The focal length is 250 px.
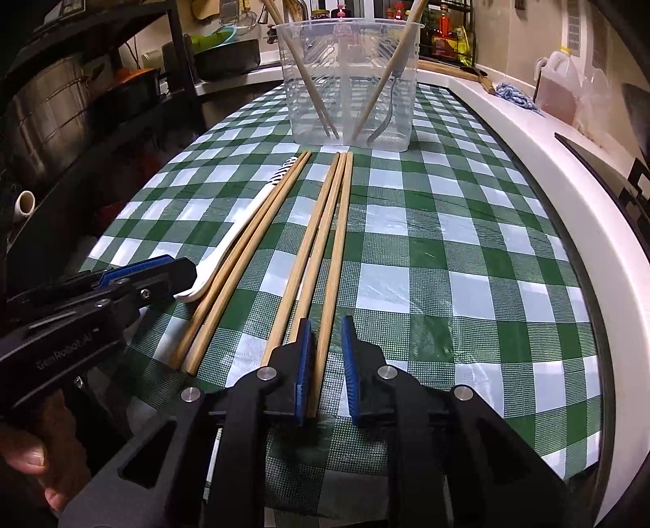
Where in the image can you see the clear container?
(349, 81)

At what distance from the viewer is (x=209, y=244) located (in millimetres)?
179

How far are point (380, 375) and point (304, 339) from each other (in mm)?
37

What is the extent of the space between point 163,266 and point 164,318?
0.048 m

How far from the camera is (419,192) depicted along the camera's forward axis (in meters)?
0.202

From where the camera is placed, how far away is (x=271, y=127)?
0.327 metres

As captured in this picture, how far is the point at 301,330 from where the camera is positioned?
0.108 m

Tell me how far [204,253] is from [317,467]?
160 millimetres

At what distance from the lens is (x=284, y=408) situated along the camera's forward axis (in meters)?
0.062

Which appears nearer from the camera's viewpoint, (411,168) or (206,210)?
(206,210)

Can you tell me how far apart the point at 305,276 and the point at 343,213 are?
6.2 centimetres

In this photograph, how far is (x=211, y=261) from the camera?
159mm

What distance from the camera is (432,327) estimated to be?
127 mm

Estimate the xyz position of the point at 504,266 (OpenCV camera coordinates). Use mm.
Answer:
(131, 1, 147)

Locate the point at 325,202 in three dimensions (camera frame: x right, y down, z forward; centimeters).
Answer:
(0.1, -5.1, 19.7)

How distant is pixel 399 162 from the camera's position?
9.42 inches

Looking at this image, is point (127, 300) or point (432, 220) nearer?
point (127, 300)
